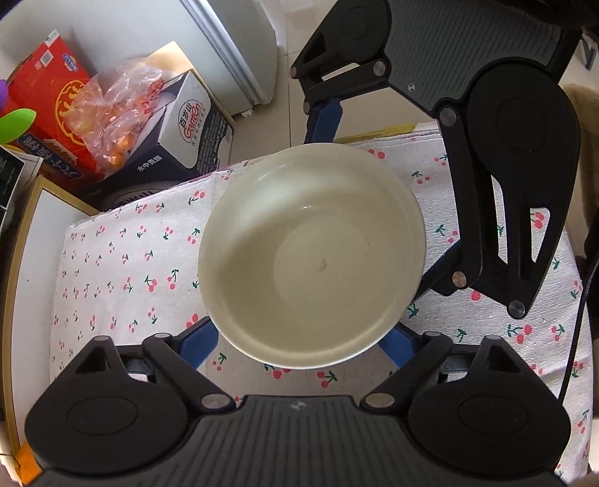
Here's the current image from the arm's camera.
Question: Is distance camera to the spot at (105, 289) smaller than 22 inches?
Answer: yes

Question: Is the spot at (516, 292) farther from the camera than the spot at (333, 63)?
Answer: no

Question: please estimate depth for the spot at (391, 66)
(Unit: inches) Reply in plain English.
Answer: Close to 3.7 inches.

Question: Work out how far the spot at (188, 366) is from the camera's viewpoint. (Unit: inches) Reply in plain English.
Answer: It's about 3.0 inches away.

Question: The spot at (333, 63) and the spot at (516, 292): distance, in inches? Reply in plain English.
Answer: It's about 5.4 inches.

Question: Please tell me whether the spot at (212, 123) or the spot at (248, 300) is farther from the camera. Reply in plain English.
Answer: The spot at (212, 123) is the farther one.

Question: Calculate the distance from the spot at (212, 123) to the spot at (391, 66). (Unit: inches) Reply in plain English.
Answer: Around 24.8 inches.

